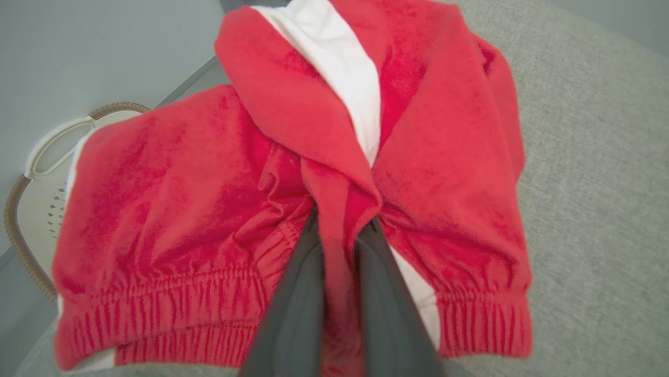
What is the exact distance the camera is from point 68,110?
1.175ft

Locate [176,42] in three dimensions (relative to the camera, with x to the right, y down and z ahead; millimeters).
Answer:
(-276, -242, 440)

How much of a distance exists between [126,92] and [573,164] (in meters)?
0.568

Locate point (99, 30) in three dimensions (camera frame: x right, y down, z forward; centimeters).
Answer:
(-32.7, -20.7, 33.8)

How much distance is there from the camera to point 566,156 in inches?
4.82

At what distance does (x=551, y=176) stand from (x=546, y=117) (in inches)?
1.65

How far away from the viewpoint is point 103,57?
1.181 feet

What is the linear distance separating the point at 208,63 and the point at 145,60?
127 millimetres

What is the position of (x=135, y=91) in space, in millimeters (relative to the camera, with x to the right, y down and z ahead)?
(-341, -151, 428)

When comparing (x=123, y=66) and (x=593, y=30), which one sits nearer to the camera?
(x=593, y=30)

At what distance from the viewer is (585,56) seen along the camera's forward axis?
16.0 centimetres

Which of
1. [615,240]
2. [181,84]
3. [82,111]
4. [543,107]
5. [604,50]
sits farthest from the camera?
[181,84]

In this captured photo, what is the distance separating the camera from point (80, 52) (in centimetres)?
33.3

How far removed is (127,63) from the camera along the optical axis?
0.393 m

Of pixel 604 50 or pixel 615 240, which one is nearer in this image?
pixel 615 240

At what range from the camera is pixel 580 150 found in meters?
0.125

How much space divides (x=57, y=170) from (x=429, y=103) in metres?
0.553

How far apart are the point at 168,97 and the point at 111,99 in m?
0.097

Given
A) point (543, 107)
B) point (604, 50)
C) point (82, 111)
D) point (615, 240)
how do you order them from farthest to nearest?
point (82, 111) → point (604, 50) → point (543, 107) → point (615, 240)

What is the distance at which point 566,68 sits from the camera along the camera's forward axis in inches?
6.05

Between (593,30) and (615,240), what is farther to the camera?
(593,30)

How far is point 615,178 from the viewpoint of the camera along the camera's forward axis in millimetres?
118

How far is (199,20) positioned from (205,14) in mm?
16
